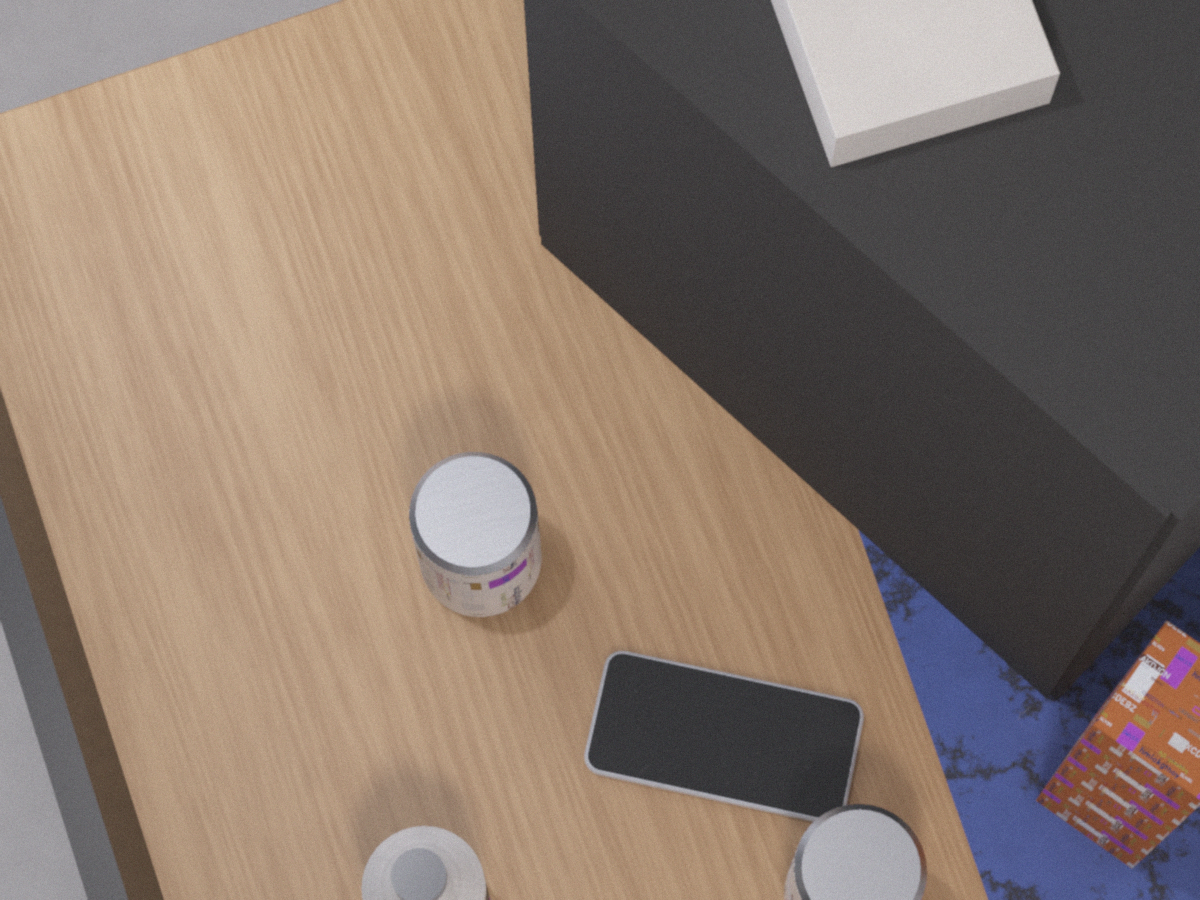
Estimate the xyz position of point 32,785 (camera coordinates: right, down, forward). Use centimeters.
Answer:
(-50.9, 30.1, 272.0)

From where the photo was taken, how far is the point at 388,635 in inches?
72.17

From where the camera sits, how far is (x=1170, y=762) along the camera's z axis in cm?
157.9

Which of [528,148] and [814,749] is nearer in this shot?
[814,749]

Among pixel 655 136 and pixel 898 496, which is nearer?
pixel 655 136

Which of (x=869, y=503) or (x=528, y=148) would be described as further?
(x=528, y=148)

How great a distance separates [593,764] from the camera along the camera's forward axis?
1.80 metres

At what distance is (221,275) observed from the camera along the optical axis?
74.80 inches

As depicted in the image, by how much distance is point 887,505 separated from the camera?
1.76m

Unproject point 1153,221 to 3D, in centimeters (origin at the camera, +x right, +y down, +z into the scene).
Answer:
(26.8, -11.1, 146.9)

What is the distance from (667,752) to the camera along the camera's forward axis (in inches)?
71.01

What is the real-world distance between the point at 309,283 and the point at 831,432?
36.6cm

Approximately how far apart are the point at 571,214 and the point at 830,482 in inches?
8.78

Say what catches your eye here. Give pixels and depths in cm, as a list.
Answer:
- can (476, 533): 173.7 cm

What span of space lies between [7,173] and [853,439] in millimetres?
583

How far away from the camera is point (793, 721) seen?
1809 mm

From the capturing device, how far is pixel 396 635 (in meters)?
1.83

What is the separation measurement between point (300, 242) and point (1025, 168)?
0.58 metres
